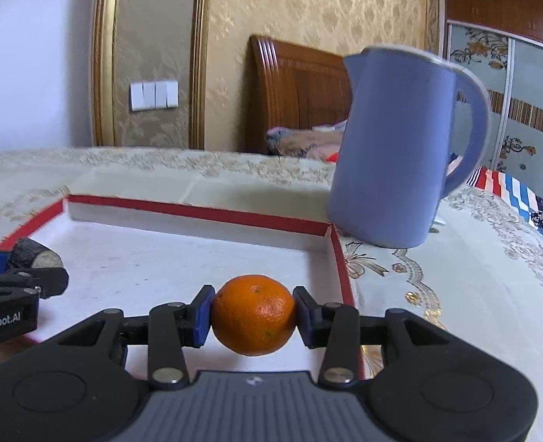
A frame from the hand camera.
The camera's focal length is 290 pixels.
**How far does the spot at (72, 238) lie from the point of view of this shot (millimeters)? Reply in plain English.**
In this image, the depth of the spot at (72, 238) is roughly 277 mm.

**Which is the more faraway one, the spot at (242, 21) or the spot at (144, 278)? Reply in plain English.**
Looking at the spot at (242, 21) and the spot at (144, 278), the one further back is the spot at (242, 21).

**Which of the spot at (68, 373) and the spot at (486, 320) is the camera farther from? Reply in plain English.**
Given the spot at (68, 373) and the spot at (486, 320), the farther one from the lens is the spot at (486, 320).

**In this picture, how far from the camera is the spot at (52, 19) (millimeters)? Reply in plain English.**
The spot at (52, 19) appears at a camera distance of 574 mm.

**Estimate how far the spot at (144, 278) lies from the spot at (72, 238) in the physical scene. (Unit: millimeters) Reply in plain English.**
The distance of the spot at (72, 238) from the spot at (144, 278) is about 120 mm.

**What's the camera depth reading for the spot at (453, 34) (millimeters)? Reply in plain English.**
The range from the camera to the spot at (453, 34) is 2455 mm.

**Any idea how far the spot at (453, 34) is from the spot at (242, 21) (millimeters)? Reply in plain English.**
A string stretched from the spot at (453, 34) to the spot at (242, 21) would measure 3074 mm.

